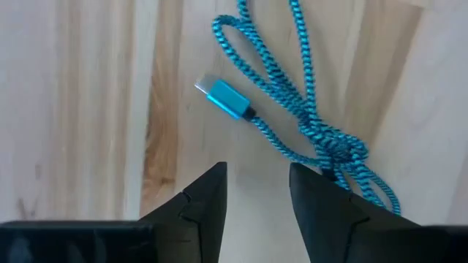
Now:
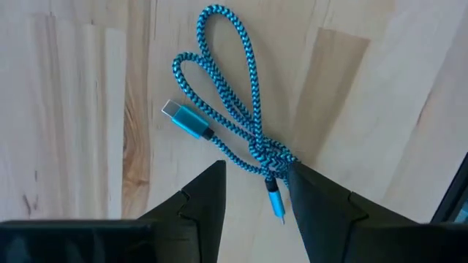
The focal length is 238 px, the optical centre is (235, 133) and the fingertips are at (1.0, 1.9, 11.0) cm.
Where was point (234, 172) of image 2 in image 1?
[279, 163]
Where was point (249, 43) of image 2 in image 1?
[297, 3]
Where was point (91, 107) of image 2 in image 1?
[111, 83]
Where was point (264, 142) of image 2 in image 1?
[319, 120]
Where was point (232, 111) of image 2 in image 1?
[278, 84]
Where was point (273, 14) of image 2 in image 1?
out of view
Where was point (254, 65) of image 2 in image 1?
[304, 27]
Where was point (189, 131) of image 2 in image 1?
[227, 110]
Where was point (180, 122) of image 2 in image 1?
[217, 99]
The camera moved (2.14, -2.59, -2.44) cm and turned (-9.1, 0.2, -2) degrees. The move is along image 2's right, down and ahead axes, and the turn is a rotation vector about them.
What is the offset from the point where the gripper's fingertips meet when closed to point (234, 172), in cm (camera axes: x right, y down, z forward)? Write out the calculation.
Same point in image 1: (279, 163)
Lens distortion: small
Corrected for the turn = (279, 163) rotated by (9.1, -0.2, 2) degrees = (277, 127)
Shift in y = 127 - 172 = -45 px
Pixels from centre = 127 - 133 = -6 px
Depth = (focal length × move down - pixels from centre × move ahead) / shift = (238 × (-2.59) - (-6) × (-2.44)) / (-45) = (-616.42 - 14.64) / (-45) = -631.06 / (-45) = 14.0 cm
Right of the camera = (x - centre x) × depth / focal length = (234 - 235) × 14.0 / 238 = -0.1 cm
Down from the camera = (y - centre y) × depth / focal length = (172 - 133) × 14.0 / 238 = 2.3 cm
From the fingertips = (right, down, depth) - fingertips = (-0.1, 2.3, 14.0) - (1.0, 1.9, 11.0) = (-1.1, 0.4, 3.0) cm
Between the fingers? no
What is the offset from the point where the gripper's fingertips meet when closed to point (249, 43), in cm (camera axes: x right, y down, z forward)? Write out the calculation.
Same point in image 1: (297, 3)
Lens distortion: small
Corrected for the turn = (297, 3) rotated by (9.1, -0.2, 2) degrees = (308, -48)
Shift in y = -48 - 43 = -91 px
Pixels from centre = -48 - 133 = -181 px
Depth = (focal length × move down - pixels from centre × move ahead) / shift = (238 × (-2.59) - (-181) × (-2.44)) / (-91) = (-616.42 - 441.64) / (-91) = -1058.06 / (-91) = 11.6 cm
Right of the camera = (x - centre x) × depth / focal length = (249 - 235) × 11.6 / 238 = 0.7 cm
Down from the camera = (y - centre y) × depth / focal length = (43 - 133) × 11.6 / 238 = -4.4 cm
From the fingertips = (right, down, depth) - fingertips = (0.7, -4.4, 11.6) - (1.0, 1.9, 11.0) = (-0.3, -6.3, 0.6) cm
Between the fingers? no
